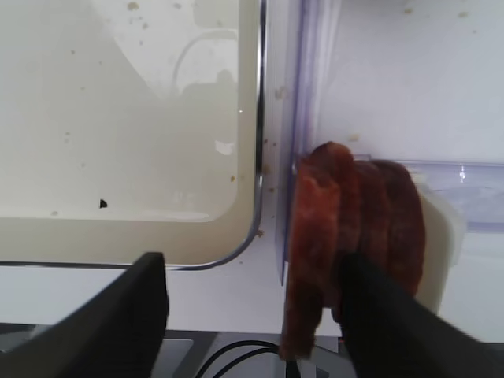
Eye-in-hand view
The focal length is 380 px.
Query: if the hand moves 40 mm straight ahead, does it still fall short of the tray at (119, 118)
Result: Yes
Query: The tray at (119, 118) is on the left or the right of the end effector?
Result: Left
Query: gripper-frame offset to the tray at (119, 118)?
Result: 58 mm to the left, 36 mm up, 67 mm forward
